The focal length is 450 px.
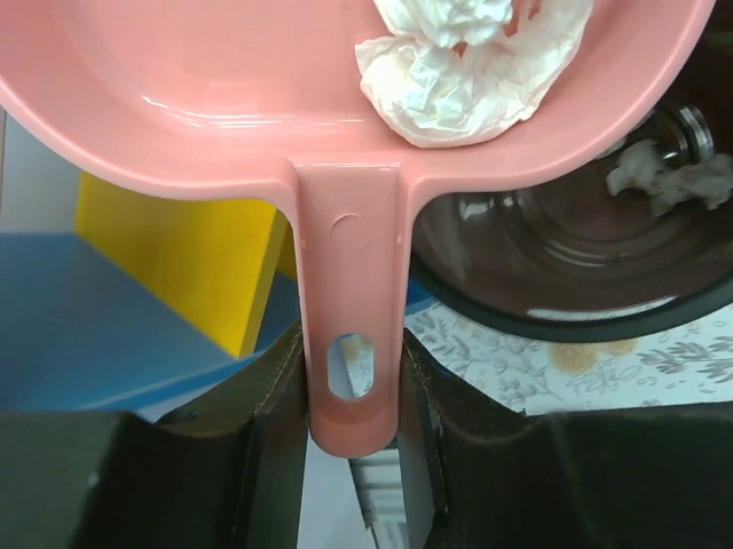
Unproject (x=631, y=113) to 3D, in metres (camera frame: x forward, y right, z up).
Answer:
(0.091, 0.056, 0.034)

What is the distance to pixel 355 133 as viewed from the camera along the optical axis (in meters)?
0.11

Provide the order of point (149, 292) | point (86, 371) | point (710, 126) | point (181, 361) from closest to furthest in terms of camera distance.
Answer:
point (86, 371)
point (181, 361)
point (149, 292)
point (710, 126)

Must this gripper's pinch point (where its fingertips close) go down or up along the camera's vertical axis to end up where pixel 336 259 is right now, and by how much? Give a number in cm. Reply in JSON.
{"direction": "up", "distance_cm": 2.3}

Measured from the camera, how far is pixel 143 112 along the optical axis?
0.10m

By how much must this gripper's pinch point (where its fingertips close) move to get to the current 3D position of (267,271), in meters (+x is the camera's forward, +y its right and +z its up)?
(0.095, -0.048, 0.022)

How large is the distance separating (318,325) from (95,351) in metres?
0.16

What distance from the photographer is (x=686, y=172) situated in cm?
30.5

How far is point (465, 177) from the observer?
9.4 centimetres

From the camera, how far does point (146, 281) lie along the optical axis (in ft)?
0.97

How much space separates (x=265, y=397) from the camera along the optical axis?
3.31 inches

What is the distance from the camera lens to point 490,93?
10.5 centimetres

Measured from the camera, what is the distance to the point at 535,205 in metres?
0.41

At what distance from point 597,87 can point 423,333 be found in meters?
0.41

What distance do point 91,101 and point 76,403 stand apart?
0.14 metres

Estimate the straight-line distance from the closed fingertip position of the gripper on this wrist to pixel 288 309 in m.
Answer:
0.19

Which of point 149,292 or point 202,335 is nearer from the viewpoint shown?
point 202,335

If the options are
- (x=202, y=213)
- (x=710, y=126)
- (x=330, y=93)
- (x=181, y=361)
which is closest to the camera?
(x=330, y=93)

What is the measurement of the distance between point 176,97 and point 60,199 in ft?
1.00

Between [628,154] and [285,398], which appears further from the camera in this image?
[628,154]

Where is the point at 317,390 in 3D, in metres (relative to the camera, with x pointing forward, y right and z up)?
(0.123, -0.011, -0.031)

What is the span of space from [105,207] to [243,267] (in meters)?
0.15

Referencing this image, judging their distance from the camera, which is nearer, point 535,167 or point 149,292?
point 535,167

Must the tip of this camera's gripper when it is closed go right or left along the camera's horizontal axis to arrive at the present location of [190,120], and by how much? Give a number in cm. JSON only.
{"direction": "left", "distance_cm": 3.9}

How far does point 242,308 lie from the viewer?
0.25 metres

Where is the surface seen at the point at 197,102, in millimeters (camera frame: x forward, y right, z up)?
(106, -38, 42)

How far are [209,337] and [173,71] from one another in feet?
0.62
